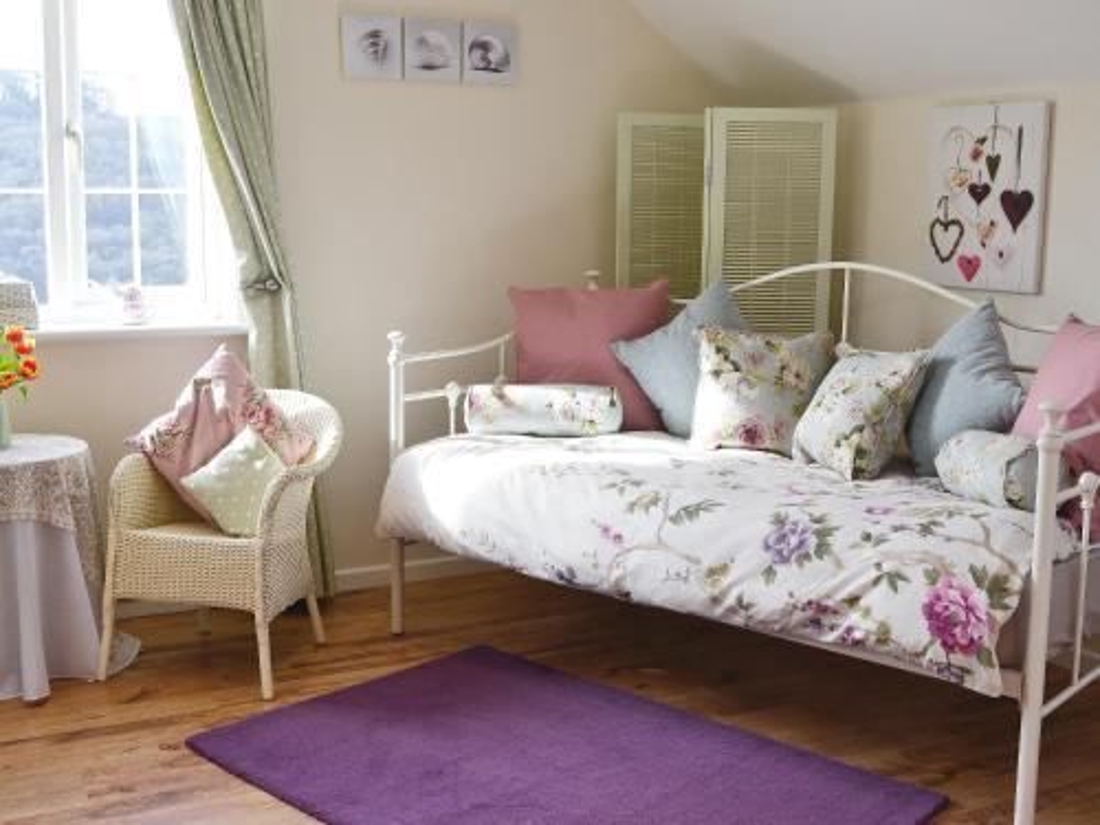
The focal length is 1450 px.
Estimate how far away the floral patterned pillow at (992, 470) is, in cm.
296.9
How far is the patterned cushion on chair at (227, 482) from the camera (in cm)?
351.4
